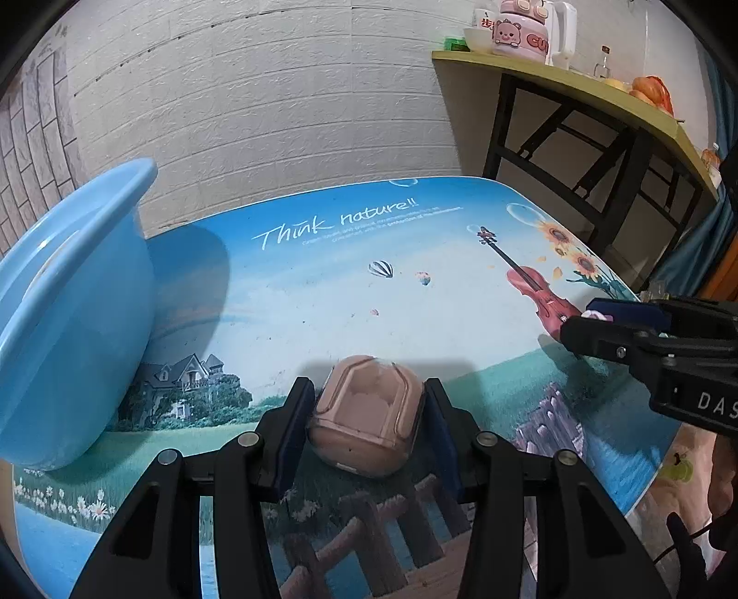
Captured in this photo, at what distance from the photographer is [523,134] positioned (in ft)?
2.063

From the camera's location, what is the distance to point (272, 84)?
0.445m

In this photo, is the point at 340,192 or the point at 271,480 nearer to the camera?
the point at 271,480

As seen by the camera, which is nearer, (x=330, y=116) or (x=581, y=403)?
(x=581, y=403)

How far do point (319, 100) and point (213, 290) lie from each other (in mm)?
575

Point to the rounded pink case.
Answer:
(367, 417)

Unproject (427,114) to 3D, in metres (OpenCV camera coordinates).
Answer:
(0.154, -0.516, 0.599)

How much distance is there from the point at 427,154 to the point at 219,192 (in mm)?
564

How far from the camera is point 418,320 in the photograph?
0.161 meters

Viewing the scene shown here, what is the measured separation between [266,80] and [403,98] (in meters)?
0.331

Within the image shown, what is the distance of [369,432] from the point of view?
0.092 meters

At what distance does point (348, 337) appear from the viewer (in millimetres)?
152

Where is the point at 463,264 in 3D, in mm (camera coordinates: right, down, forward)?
(70, -35, 197)

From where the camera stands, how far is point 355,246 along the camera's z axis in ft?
0.684

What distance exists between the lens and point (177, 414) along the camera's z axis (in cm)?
11.6

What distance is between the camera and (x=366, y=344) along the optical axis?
0.149 m

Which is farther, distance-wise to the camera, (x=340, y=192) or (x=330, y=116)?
(x=330, y=116)

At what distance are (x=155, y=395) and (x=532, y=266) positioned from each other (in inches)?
10.96
